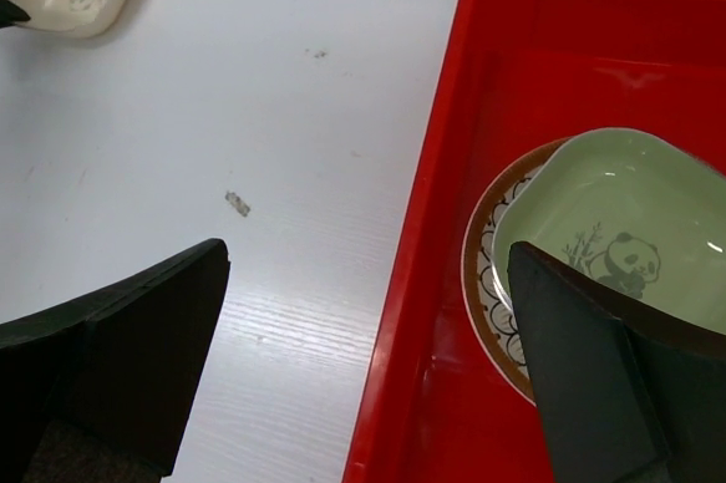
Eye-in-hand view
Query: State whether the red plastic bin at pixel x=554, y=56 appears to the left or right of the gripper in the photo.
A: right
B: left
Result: A
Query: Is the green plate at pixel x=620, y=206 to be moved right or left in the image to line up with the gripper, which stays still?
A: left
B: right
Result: A
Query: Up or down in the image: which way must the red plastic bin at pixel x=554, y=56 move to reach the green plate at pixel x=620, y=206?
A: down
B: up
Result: A
